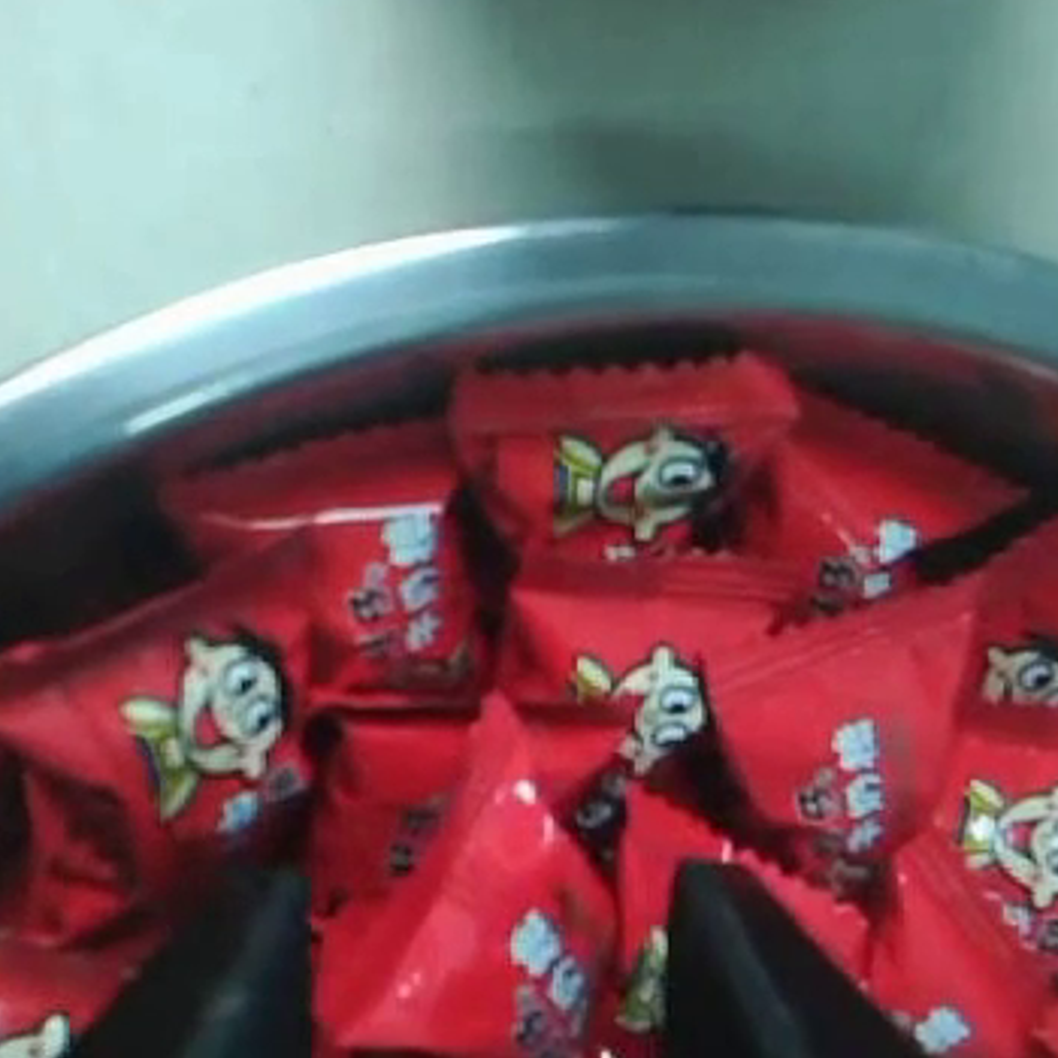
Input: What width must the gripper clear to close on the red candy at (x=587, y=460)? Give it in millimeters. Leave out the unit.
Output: 26
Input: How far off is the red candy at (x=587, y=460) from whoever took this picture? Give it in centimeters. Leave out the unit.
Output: 13
